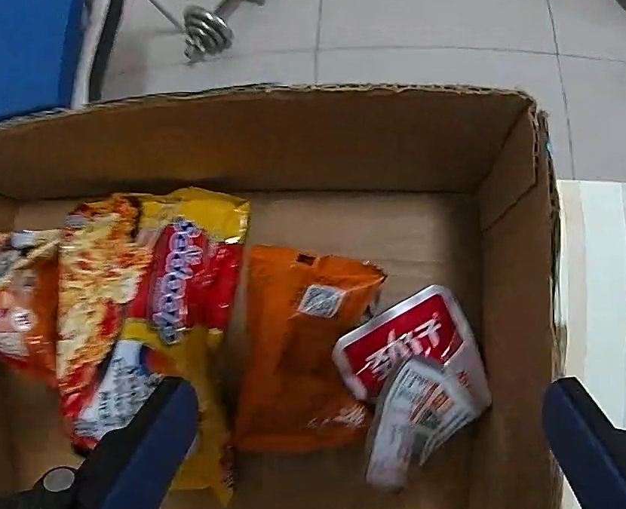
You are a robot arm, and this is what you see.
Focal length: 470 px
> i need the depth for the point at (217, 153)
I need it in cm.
19.8 cm
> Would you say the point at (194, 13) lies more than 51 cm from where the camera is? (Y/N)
Y
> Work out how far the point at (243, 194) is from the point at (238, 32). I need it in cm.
99.6 cm
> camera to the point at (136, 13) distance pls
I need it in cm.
115.6 cm
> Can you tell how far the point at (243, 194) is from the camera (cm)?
25.4 cm
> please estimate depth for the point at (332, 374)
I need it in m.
0.215 m
